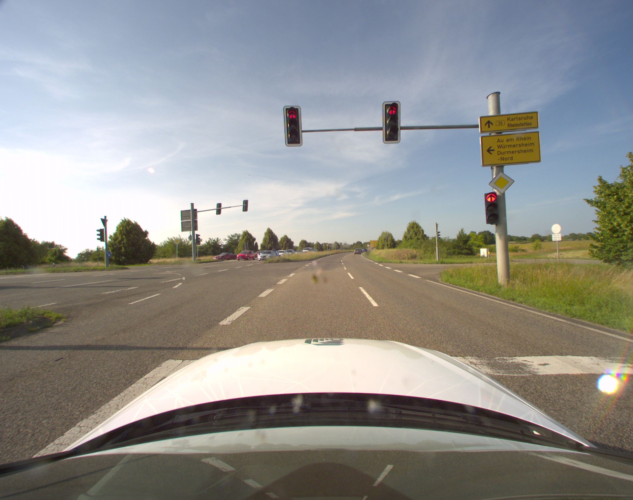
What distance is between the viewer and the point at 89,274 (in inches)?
691

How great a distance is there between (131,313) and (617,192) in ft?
65.7

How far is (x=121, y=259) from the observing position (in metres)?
37.0

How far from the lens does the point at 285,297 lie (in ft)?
24.6

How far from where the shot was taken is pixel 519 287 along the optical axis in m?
7.59

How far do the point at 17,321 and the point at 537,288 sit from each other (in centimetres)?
1240

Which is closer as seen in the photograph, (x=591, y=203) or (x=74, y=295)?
(x=74, y=295)

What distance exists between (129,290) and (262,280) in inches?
209

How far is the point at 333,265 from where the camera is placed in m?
22.3

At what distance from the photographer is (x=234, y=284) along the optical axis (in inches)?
423

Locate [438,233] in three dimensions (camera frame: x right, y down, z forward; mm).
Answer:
(11944, -1554, 24020)

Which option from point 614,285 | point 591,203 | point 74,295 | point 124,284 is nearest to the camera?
point 614,285

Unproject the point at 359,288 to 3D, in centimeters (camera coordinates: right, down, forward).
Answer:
(147, 152, 908)

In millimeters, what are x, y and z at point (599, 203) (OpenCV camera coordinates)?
(14164, -2254, 12061)

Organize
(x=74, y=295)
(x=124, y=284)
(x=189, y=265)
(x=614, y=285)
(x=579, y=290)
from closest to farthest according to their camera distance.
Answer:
(x=614, y=285)
(x=579, y=290)
(x=74, y=295)
(x=124, y=284)
(x=189, y=265)

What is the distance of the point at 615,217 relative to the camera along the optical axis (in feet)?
35.7

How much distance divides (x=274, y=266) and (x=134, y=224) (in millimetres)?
33976

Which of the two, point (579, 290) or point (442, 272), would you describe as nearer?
point (579, 290)

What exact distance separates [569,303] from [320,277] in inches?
370

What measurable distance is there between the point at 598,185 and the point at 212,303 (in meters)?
18.5

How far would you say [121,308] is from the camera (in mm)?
6322

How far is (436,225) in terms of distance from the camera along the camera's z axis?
2433 cm

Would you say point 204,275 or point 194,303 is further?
point 204,275
